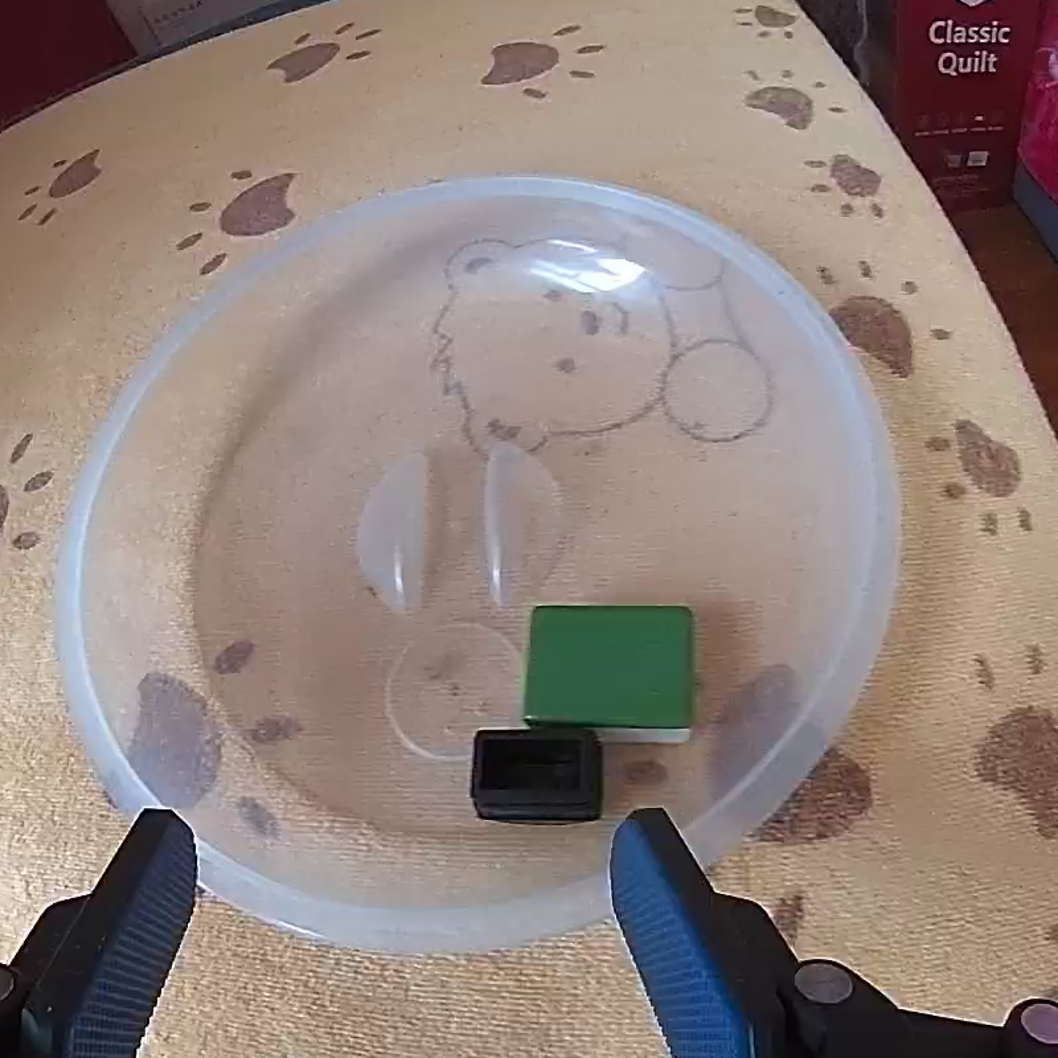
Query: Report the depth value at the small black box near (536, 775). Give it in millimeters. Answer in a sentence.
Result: The depth of the small black box near (536, 775) is 175 millimeters.
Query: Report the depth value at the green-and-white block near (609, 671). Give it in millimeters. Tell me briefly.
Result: The depth of the green-and-white block near (609, 671) is 180 millimeters.
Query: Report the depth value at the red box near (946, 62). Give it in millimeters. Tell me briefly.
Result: The depth of the red box near (946, 62) is 779 millimeters.
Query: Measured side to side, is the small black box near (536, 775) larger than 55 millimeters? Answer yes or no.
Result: No
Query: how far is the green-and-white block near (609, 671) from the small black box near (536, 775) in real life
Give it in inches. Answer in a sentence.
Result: The distance of the small black box near (536, 775) from the green-and-white block near (609, 671) is about 1.1 inches.
